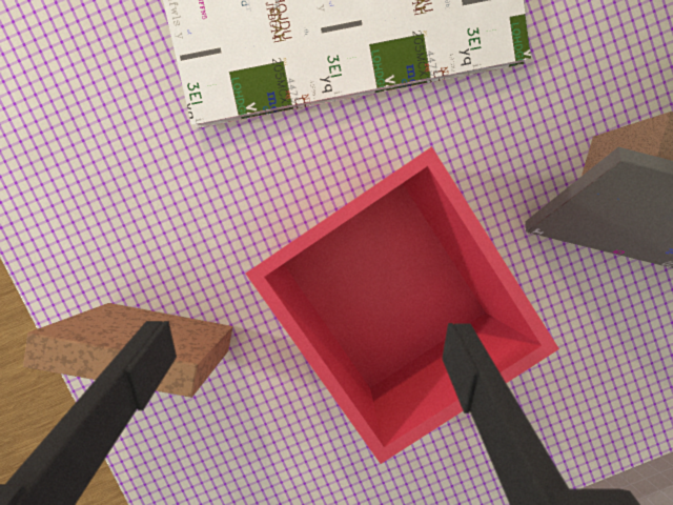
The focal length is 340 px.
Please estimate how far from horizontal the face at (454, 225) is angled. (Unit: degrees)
90°
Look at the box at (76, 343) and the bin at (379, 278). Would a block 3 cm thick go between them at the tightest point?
yep
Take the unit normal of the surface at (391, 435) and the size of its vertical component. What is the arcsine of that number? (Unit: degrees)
1°
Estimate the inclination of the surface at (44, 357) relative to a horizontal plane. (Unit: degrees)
0°
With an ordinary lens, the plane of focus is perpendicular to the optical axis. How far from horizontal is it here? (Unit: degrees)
5°
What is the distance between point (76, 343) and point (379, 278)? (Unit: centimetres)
19 cm
